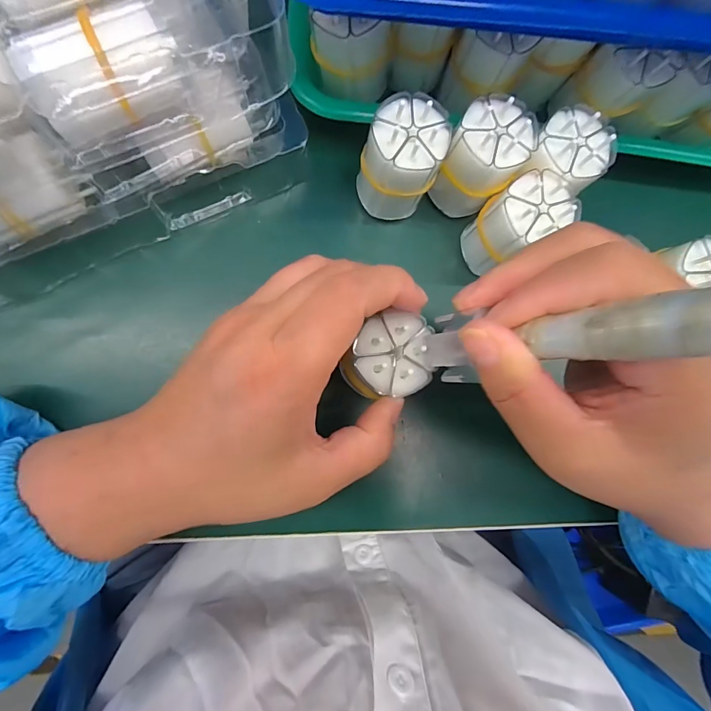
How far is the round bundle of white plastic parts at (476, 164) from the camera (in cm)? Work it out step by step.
Edge pixels: (517, 99), (451, 218)
True size ≈ 7.4 cm
Apparent size = √((517 − 451)² + (218 − 99)²) = 136 px
Focal length ≈ 390 px
Depth = focal length × true size / apparent size = 390 × 7.4 / 136 = 21.2 cm
